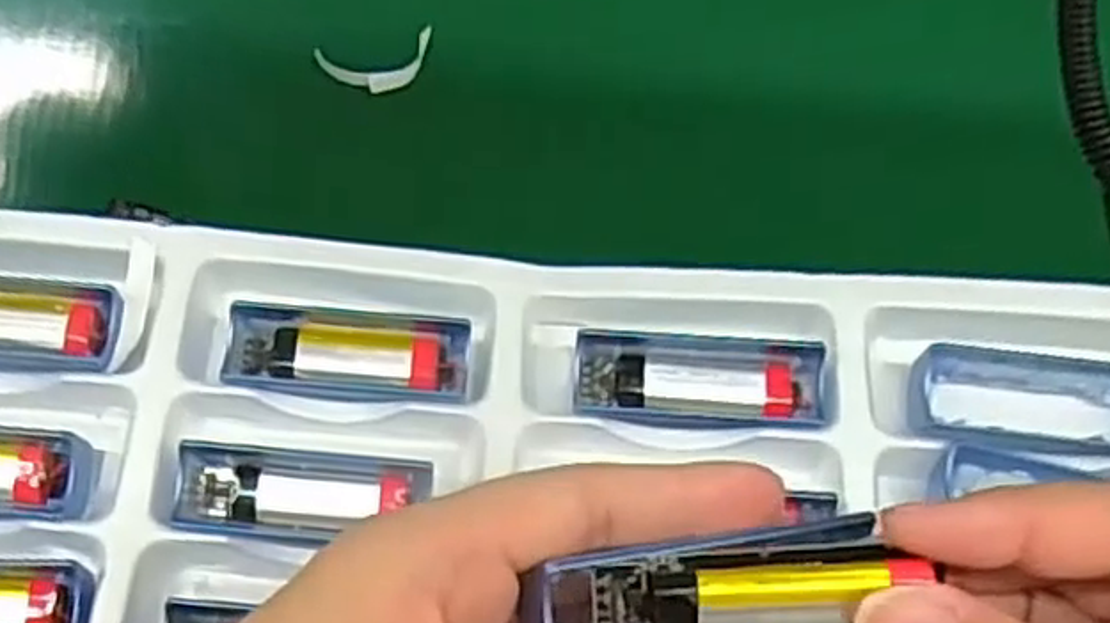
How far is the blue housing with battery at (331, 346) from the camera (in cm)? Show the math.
Edge pixels: (228, 345), (468, 363)
Actual span ≈ 7.9 cm
Span in pixels = √((468 − 228)² + (363 − 345)²) = 241 px
Focal length ≈ 1160 px
Distance from the camera = focal length × actual span ÷ span in pixels = 1160 × 7.9 ÷ 241 = 38.0 cm
